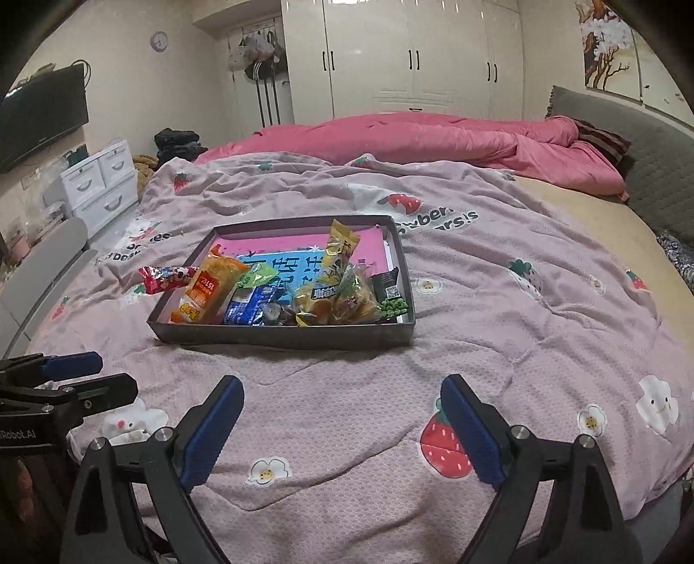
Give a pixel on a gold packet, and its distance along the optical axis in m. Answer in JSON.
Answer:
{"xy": [341, 250], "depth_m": 0.259}

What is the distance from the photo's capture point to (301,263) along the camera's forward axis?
0.363 m

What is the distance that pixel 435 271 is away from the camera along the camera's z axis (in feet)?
1.077

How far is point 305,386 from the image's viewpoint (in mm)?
230

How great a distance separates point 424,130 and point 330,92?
1956 millimetres

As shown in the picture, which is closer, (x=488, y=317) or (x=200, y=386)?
(x=200, y=386)

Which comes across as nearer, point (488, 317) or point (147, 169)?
point (488, 317)

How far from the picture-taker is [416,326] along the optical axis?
267mm

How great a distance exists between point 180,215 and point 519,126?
1513mm

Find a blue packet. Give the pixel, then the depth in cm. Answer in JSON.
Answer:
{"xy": [250, 306], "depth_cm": 27.1}

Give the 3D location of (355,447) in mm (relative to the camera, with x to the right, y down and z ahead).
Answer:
(9, 109, 183)

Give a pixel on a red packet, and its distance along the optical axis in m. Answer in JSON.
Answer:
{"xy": [167, 276], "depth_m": 0.250}

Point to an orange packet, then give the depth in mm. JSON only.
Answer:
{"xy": [208, 289], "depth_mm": 257}

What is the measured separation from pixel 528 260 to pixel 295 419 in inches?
13.94

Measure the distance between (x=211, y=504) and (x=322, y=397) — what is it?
13.9 centimetres

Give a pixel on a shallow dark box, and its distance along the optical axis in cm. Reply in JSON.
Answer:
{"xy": [282, 336], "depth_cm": 25.0}

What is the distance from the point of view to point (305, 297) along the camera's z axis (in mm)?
261

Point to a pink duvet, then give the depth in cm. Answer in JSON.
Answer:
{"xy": [412, 139], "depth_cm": 68.2}

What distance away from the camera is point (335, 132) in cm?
73.6

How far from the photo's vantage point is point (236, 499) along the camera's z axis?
15.2 cm

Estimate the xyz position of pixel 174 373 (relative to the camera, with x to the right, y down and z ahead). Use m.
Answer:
(-0.184, 0.076, 0.239)

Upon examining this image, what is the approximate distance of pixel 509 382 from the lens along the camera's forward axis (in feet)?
0.658

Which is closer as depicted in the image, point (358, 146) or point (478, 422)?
point (478, 422)
